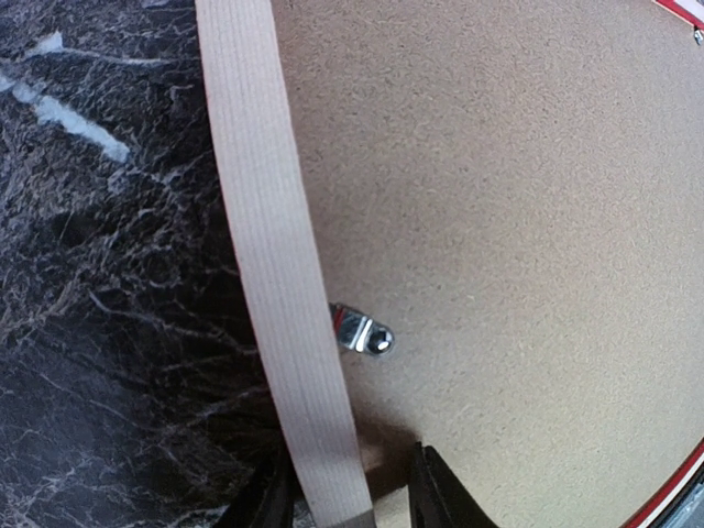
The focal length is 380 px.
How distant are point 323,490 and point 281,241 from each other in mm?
60

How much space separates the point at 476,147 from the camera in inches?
3.58

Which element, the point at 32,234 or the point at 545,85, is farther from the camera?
the point at 545,85

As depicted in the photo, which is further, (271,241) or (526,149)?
(526,149)

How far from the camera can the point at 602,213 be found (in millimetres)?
105

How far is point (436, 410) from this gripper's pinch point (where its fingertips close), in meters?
0.028

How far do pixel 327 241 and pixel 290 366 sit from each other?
29 millimetres

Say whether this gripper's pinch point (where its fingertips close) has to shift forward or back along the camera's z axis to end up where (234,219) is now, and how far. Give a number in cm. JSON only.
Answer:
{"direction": "back", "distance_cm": 2.4}

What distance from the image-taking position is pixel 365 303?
89 millimetres

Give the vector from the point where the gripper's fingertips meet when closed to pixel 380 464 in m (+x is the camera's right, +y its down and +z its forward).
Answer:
(0.008, 0.002, 0.003)

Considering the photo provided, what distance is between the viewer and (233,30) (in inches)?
2.58

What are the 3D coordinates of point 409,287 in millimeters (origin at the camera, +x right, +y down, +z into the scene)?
(16, 5, 91)

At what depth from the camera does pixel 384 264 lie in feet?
0.291

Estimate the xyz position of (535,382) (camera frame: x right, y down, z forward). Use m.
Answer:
(0.061, 0.037, 0.104)

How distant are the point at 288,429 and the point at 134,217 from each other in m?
0.060

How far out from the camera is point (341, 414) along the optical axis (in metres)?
0.079

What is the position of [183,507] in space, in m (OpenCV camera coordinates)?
(-0.047, 0.071, 0.088)

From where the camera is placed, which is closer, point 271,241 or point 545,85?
point 271,241

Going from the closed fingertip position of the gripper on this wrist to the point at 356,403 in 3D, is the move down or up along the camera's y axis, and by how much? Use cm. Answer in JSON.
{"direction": "up", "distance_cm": 1.9}

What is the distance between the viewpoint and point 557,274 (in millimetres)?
102

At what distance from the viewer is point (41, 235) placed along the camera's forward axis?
7.2 centimetres

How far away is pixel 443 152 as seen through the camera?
3.51 inches

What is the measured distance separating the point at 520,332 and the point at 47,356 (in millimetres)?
130

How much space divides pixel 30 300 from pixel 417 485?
107 mm
